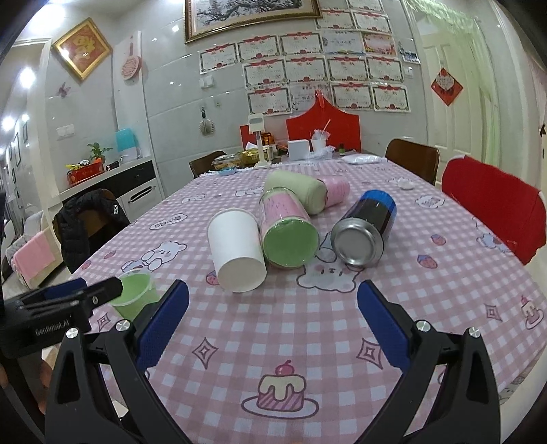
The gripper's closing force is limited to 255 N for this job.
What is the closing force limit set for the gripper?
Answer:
255 N
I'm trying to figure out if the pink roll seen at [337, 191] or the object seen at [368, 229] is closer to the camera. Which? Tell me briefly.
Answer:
Looks like the object seen at [368, 229].
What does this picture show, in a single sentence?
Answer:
It shows black gripper parts in front of a cloth-covered table with a group of colourful cylinder-shaped objects on it, in a room with chairs and wall decorations.
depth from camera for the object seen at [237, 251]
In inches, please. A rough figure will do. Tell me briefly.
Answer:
Estimated at 8 inches.
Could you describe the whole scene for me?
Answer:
A long table with a pink patterned cloth stands in a bright room with pale walls, and several cylinder-shaped objects in white, green, pink and dark colours lie on it. Red and dark chairs are placed around the table, and framed panels hang on the back wall. Black gripper parts reach in from the lower edges of the picture.
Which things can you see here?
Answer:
Table, patterned cloth, cylinders, chairs, wall frames, gripper
